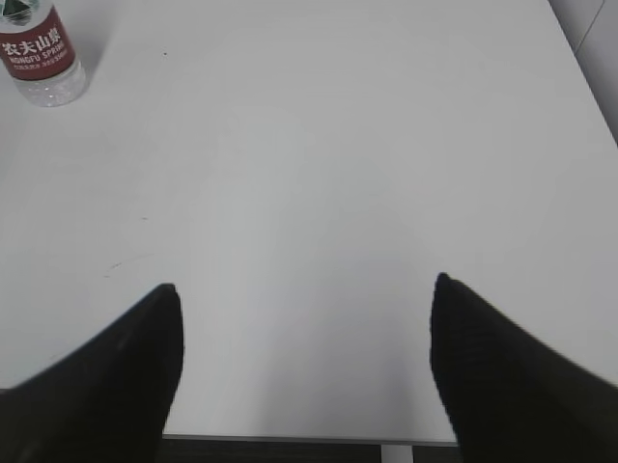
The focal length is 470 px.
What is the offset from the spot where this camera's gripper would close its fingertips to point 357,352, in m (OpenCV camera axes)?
(0.034, 0.071, 0.209)

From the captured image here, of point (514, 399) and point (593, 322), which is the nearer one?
point (514, 399)

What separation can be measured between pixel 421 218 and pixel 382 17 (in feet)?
0.90

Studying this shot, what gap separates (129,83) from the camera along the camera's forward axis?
47.5cm

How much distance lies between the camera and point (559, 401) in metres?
0.07

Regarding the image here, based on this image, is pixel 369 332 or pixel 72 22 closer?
pixel 369 332

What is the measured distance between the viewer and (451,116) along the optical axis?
45.9 centimetres

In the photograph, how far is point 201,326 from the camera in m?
0.34

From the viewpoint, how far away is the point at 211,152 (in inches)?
16.81

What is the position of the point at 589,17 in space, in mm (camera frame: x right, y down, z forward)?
(309, -217, 529)

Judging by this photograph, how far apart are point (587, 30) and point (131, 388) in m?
0.61

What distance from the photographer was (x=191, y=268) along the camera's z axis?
36.2 centimetres

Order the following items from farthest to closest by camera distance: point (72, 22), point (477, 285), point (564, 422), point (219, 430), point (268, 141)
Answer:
point (72, 22) → point (268, 141) → point (477, 285) → point (219, 430) → point (564, 422)

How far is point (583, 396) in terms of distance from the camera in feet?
0.23

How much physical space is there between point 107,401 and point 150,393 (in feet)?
0.07

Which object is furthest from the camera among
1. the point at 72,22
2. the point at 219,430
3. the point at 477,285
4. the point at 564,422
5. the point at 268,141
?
the point at 72,22

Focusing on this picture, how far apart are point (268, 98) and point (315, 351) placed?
0.25m

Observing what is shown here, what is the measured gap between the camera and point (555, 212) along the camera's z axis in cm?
39.8

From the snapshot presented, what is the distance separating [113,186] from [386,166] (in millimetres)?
237

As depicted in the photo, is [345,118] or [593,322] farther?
[345,118]

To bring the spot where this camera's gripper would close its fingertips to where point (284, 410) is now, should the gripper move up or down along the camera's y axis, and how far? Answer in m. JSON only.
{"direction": "down", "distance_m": 0.102}

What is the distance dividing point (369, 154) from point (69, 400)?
1.239 ft

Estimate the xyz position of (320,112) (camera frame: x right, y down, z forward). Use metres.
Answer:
(0.009, -0.098, 0.458)

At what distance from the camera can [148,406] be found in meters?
0.10

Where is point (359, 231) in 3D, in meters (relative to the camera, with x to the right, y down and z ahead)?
(0.039, 0.015, 0.384)

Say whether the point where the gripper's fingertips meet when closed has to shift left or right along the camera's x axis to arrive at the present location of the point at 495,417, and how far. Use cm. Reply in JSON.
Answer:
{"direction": "right", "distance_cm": 3.5}

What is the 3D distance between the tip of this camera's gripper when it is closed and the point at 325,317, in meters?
0.23
